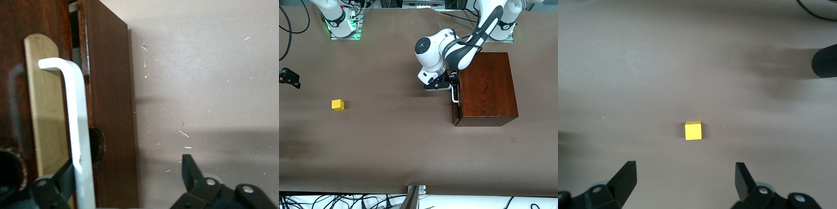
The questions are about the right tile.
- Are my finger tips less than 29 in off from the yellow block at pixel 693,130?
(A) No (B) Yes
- B
